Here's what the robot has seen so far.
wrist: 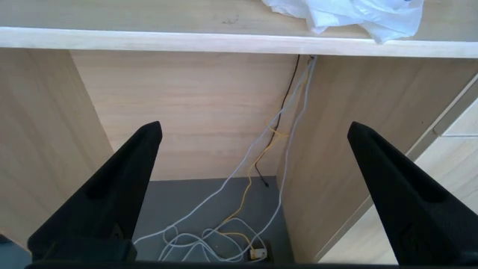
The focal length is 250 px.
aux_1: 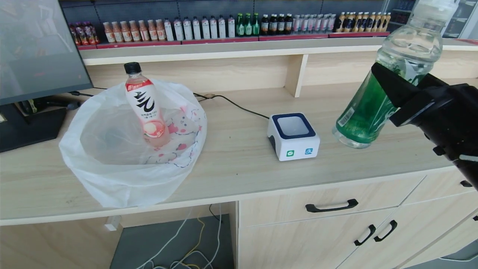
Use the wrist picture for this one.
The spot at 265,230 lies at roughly 107.3 centimeters from the camera.
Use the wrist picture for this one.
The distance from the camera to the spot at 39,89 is 58.2 centimeters.
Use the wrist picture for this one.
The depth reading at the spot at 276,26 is 24.2 centimeters.
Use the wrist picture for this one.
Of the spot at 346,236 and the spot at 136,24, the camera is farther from the spot at 346,236.
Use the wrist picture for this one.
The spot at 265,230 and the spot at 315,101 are 60.2 centimeters apart.
